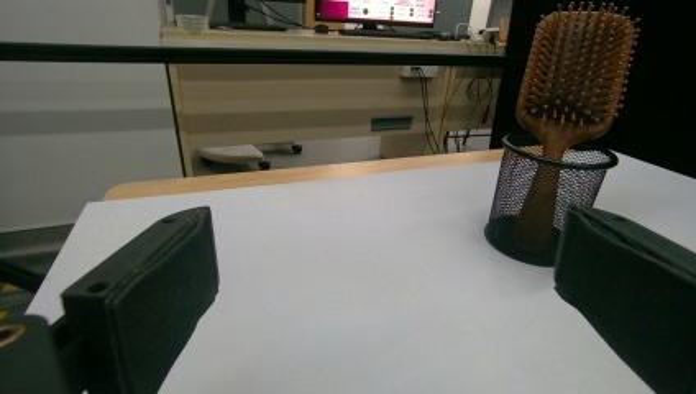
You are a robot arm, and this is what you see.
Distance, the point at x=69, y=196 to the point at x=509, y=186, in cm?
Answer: about 143.8 centimeters
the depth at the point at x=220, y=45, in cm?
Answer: about 120.2 centimeters
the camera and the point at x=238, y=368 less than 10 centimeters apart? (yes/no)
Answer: no
